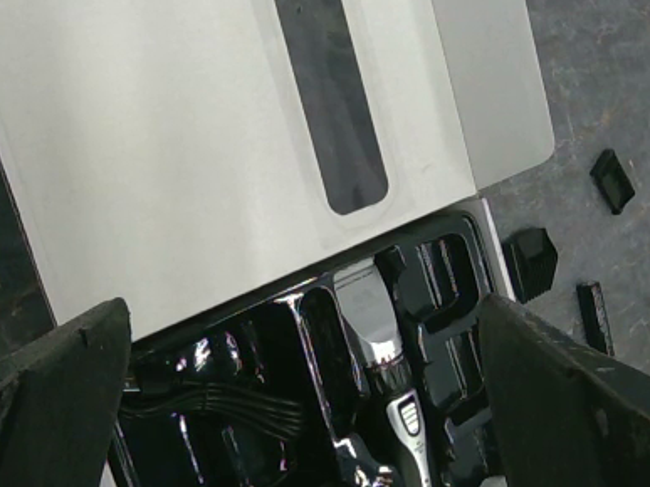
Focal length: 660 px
<question>Let me know the depth of point (585, 261). Reply in plain English.</question>
<answer>Maybe 23.0 in.</answer>
<question>For point (106, 135) and point (445, 170), whose distance to the camera is larger? Reply in plain English.</question>
<answer>Point (445, 170) is the farther one.</answer>
<question>checking depth order, point (163, 162) or point (343, 296) nearer the camera? Reply in plain English.</question>
<answer>The nearer one is point (163, 162).</answer>
<question>How far away from the viewer does point (432, 435) sit? Reply in plain English.</question>
<answer>Roughly 15.5 in from the viewpoint.</answer>
<question>For the log: distance between point (585, 261) and point (299, 68)? Reply in plain English.</question>
<answer>About 14.4 in.</answer>
<question>distance from camera to point (299, 68)? Reply in plain English.</question>
<answer>13.0 in.</answer>
